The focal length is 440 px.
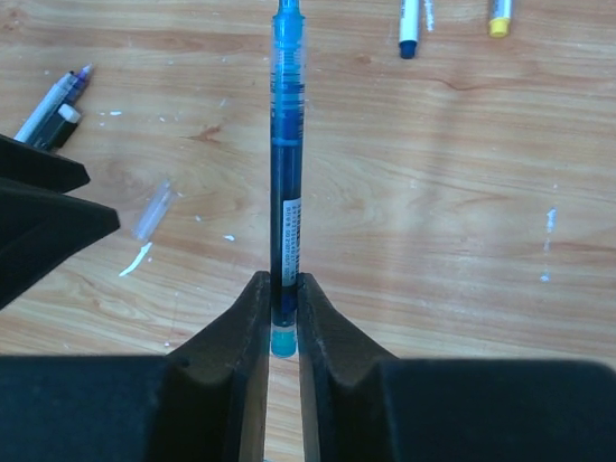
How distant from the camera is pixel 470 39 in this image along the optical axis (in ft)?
0.846

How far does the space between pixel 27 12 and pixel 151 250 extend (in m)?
0.213

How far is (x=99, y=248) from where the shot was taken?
0.999 ft

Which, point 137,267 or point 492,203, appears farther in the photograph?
point 137,267

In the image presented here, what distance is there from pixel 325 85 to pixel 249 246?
0.114m

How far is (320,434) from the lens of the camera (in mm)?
64

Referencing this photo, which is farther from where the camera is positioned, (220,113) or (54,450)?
(220,113)

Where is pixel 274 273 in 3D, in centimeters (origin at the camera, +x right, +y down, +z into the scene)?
(-1.1, 1.3, 13.7)

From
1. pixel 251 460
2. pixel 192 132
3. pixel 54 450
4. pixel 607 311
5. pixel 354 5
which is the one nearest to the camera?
pixel 54 450

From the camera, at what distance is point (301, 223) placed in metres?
0.276

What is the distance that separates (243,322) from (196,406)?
0.056 m

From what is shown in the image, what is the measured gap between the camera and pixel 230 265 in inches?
11.21

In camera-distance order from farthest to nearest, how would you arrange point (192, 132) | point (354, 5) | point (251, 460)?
point (192, 132) → point (354, 5) → point (251, 460)

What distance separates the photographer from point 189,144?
0.958 ft

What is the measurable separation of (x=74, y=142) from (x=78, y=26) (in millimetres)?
87

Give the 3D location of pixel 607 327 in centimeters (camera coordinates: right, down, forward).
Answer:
(16.2, 5.2, 24.2)

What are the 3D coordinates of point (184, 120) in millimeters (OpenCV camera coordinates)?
(-85, -76, 293)

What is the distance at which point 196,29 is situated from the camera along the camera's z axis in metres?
0.293

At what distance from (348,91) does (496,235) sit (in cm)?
12.3

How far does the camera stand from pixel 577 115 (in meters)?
0.246

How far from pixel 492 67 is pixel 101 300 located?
29.6 cm

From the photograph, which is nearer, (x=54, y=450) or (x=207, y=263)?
(x=54, y=450)

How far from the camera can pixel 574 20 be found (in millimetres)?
248
